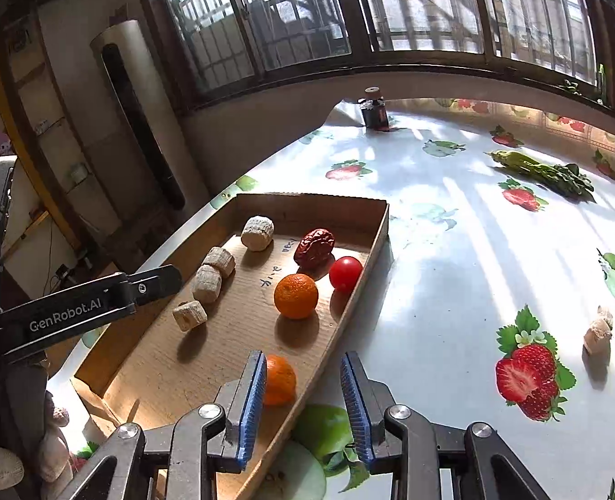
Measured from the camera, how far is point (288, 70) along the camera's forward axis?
4.556ft

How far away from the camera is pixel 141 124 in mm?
1442

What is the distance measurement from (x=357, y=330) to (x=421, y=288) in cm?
6.8

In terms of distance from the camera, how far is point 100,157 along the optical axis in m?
1.410

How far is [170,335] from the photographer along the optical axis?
0.240 meters

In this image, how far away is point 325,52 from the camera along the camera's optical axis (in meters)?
1.294

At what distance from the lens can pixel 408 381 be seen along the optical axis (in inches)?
6.41

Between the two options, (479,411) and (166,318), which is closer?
(479,411)

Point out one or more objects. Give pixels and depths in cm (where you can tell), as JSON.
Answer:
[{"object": "shallow cardboard tray", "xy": [378, 227]}, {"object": "beige chunk", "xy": [598, 331]}, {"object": "red date", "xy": [314, 246], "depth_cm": 25.8}, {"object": "red tomato", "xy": [345, 273], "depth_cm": 22.1}, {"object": "small dark jar", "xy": [373, 109], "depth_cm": 56.2}]

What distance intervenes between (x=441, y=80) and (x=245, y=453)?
1.342 meters

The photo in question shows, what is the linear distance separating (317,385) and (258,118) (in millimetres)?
1643

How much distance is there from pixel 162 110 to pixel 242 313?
6.186ft

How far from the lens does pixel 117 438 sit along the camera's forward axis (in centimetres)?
5.1

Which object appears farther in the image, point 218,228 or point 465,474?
point 218,228

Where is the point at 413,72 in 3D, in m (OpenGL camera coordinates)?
(0.465, 0.806, -0.990)

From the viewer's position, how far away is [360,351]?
0.190 meters

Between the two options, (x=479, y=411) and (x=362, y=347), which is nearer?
(x=479, y=411)

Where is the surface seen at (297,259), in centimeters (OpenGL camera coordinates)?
(-0.9, -0.8, -25.7)
